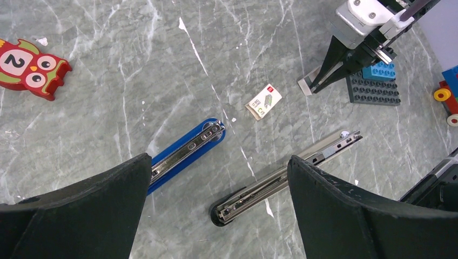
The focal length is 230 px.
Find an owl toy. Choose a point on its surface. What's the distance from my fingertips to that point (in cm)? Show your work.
Where the fingertips would meet: pixel (218, 158), depth ≈ 14.9 cm
Owl toy: pixel (34, 70), depth ≈ 25.5 cm
Ahead = object depth − fingertip depth = 25.5 − 14.9 = 10.6 cm
Right of the fingertips ≈ -20.8 cm
Down from the fingertips ≈ -8.4 cm
Straight-line distance = √(ahead² + right² + down²) = √(10.6² + (-20.8)² + (-8.4)²) = 24.8 cm
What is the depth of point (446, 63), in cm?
58.2
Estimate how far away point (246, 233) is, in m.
0.316
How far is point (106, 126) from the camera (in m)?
0.285
